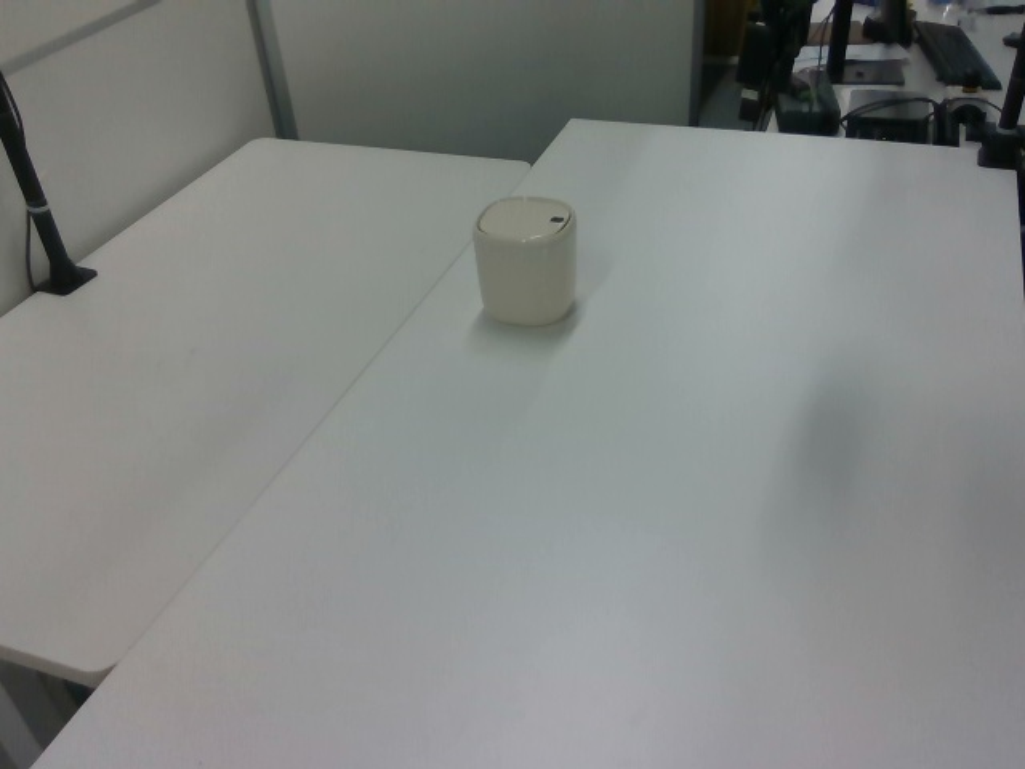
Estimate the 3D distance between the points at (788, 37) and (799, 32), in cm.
4.6
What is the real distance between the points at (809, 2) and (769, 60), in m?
0.06
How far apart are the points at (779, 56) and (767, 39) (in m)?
0.04
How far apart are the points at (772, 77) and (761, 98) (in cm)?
9.5
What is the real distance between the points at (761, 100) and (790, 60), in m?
0.09
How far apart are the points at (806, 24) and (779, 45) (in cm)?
9.3
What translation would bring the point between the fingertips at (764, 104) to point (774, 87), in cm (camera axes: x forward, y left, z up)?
2.9, -1.8, 2.8
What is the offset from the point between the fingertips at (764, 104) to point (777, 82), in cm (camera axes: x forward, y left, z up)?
2.4, -2.0, 3.2
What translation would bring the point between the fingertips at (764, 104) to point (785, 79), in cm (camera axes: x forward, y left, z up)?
1.8, -2.7, 3.3
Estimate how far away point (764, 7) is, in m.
0.96
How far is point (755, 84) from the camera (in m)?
0.97
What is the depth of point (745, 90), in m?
0.99
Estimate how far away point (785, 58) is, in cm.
105.7
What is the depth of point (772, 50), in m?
0.99
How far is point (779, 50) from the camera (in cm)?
97.7
